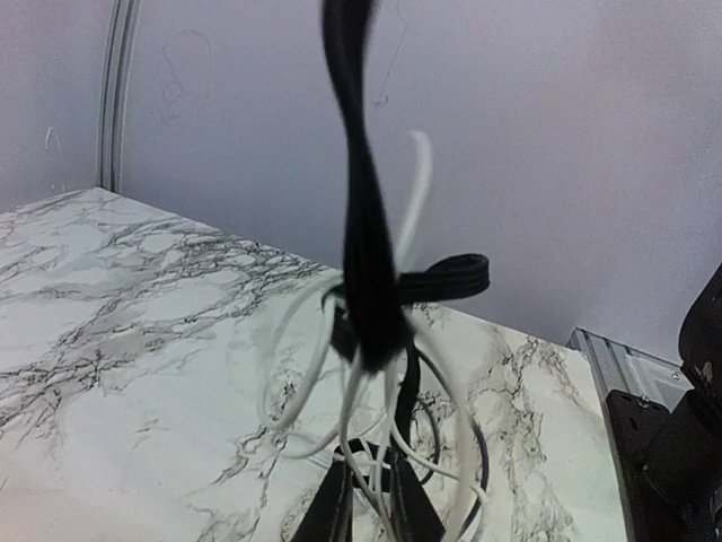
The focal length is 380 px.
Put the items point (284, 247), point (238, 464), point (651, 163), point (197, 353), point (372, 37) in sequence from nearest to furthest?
1. point (238, 464)
2. point (197, 353)
3. point (651, 163)
4. point (372, 37)
5. point (284, 247)

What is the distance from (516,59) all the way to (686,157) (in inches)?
8.08

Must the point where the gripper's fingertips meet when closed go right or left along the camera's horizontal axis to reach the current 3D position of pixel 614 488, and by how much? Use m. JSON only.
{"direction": "right", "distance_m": 0.152}

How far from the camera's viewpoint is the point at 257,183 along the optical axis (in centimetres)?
45.3

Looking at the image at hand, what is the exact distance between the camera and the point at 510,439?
21.0 centimetres

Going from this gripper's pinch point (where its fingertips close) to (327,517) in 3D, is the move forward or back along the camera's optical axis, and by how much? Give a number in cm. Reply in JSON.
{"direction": "back", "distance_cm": 2.8}

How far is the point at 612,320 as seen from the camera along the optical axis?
1.207ft

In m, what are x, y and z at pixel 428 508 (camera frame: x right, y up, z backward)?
(0.012, -0.047, -0.067)

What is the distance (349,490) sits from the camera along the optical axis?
0.253 feet

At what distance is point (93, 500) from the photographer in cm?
11.6

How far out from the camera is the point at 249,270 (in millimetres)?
345

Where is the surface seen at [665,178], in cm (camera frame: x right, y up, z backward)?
(30.4, 10.2, -29.9)

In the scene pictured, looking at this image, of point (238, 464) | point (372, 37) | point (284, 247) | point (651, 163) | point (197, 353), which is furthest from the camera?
point (284, 247)

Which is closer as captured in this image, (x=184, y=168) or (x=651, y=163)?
(x=651, y=163)

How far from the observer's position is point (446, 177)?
1.243 feet

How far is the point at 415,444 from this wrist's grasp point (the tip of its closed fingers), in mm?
114

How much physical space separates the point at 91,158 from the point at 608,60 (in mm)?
718

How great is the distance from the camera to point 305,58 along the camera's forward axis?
14.93 inches

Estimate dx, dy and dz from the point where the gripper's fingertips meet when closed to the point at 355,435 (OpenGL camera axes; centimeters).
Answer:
(-0.7, -3.0, -9.9)

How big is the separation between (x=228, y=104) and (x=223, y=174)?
9.3 cm

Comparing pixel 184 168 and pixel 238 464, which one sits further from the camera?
pixel 184 168

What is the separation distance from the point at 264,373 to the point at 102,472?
0.12 m

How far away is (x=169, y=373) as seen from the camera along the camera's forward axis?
0.20m

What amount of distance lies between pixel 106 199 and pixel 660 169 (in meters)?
0.68

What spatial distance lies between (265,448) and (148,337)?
0.392 ft

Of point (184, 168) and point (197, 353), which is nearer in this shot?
point (197, 353)

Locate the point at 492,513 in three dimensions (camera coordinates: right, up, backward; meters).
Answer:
(0.062, -0.118, -0.160)
